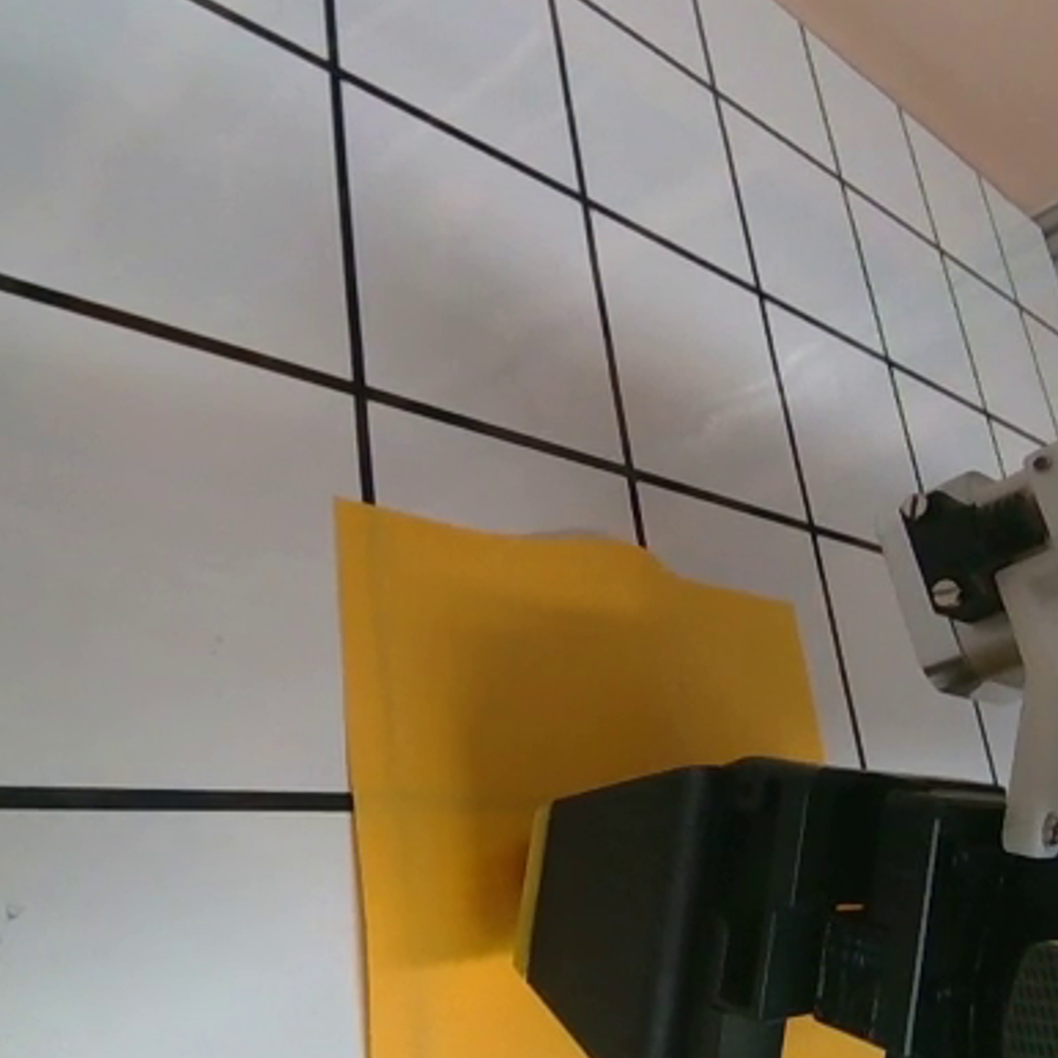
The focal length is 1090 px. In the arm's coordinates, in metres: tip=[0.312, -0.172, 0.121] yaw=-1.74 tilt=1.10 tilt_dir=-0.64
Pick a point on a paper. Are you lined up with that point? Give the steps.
Paper: at (522, 672)
Spot straight below the gripper: (11, 1047)
Gap right in the image ≈ 0.109 m
Gap up in the image ≈ 0.091 m
Image right, in the arm's axes = (cos(yaw), sin(yaw)) = (cos(-1.74), sin(-1.74)) = (-0.168, -0.986)
Image up, in the arm's axes = (-sin(yaw), cos(yaw)) = (0.986, -0.168)
Move = gap right * image right + gap up * image up = 0.109 * (-0.168, -0.986) + 0.091 * (0.986, -0.168) = (0.071, -0.123) m
Target = tip + move = (0.312, -0.172) + (0.071, -0.123) = (0.383, -0.295) m
Length of the move = sqrt(0.071^2 + (-0.123)^2) = 0.142 m
Lined up (within 0.02 m)? 0.142 >= 0.02, so no
